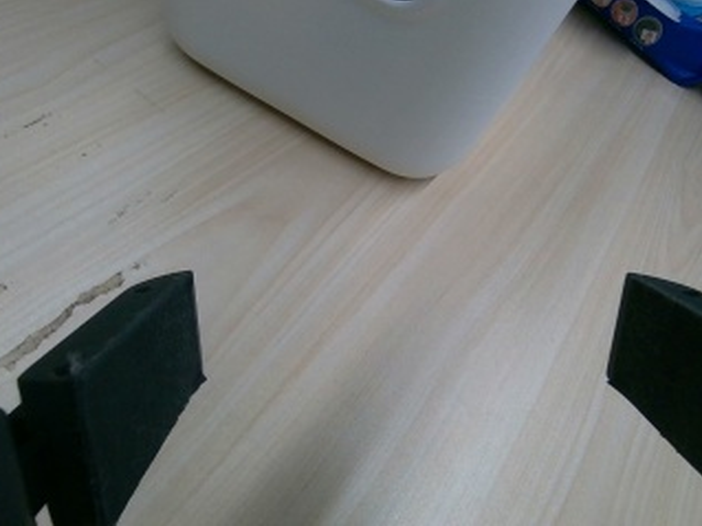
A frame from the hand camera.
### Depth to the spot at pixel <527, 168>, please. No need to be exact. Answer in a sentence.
The camera sees the spot at pixel <527, 168> at a depth of 11 inches.

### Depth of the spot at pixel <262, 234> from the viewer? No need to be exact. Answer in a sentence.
The distance from the camera to the spot at pixel <262, 234> is 8 inches.

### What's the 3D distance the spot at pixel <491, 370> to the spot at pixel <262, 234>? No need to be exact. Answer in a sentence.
Measured point to point, the spot at pixel <491, 370> and the spot at pixel <262, 234> are 4 inches apart.

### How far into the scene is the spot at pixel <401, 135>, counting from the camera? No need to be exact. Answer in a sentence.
Relative to the camera, the spot at pixel <401, 135> sits at a depth of 8 inches.

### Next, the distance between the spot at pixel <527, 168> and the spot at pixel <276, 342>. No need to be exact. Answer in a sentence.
As the crow flies, the spot at pixel <527, 168> to the spot at pixel <276, 342> is 7 inches.

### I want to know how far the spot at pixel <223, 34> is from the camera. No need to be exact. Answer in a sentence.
In camera coordinates, the spot at pixel <223, 34> has a depth of 9 inches.

